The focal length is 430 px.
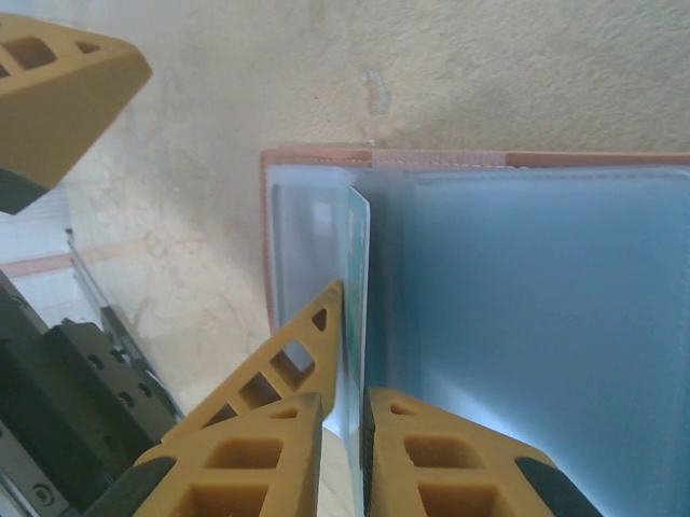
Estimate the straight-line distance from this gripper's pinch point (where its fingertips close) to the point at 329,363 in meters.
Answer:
0.02

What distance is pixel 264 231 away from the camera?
0.592 feet

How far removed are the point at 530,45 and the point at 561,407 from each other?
7.5cm

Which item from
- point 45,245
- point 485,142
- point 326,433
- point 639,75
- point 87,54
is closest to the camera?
point 639,75

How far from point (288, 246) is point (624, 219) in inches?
4.45

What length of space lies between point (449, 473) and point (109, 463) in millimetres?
102

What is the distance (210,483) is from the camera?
59 millimetres

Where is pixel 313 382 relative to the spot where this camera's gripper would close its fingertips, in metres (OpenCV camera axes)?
(-0.008, 0.000, 0.019)

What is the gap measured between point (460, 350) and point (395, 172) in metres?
0.05

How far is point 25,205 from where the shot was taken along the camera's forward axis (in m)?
0.15

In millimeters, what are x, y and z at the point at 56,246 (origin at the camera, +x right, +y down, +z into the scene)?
(-432, -15, 636)

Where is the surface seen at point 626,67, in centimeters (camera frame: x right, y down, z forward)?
(5.0, -3.3, 7.4)

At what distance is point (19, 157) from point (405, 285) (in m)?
0.13

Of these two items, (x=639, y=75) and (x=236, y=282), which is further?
(x=236, y=282)

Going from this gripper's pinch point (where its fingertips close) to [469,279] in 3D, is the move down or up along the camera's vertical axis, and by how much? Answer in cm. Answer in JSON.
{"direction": "up", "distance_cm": 2.8}

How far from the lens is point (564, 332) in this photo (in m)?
0.09

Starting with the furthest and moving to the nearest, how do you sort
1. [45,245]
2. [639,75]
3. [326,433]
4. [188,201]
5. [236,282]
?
[45,245], [188,201], [236,282], [326,433], [639,75]

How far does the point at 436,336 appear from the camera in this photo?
11.2 cm

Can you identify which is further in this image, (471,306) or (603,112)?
(471,306)

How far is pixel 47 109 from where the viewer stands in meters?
0.13

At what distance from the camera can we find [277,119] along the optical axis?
0.16 m

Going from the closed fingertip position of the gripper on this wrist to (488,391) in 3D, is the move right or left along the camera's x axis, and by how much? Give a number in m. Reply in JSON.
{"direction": "right", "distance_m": 0.035}

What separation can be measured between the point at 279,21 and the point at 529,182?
10.5cm

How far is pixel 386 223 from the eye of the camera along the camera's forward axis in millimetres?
118

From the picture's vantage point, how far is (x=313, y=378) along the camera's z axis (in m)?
0.11

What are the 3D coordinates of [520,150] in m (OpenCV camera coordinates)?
(0.038, -0.023, 0.091)

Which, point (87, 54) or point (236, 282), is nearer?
point (87, 54)
